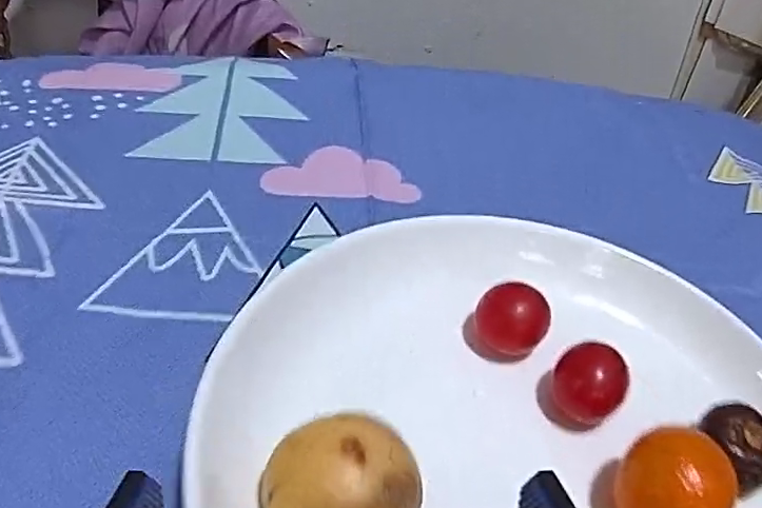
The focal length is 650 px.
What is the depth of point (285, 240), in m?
0.307
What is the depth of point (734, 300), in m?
0.333
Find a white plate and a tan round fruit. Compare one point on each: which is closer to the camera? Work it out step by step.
White plate: at (357, 328), depth ≈ 24.9 cm
Tan round fruit: at (339, 485), depth ≈ 16.9 cm
Comparison: 16.9 < 24.9
Closer: tan round fruit
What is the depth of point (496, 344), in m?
0.253
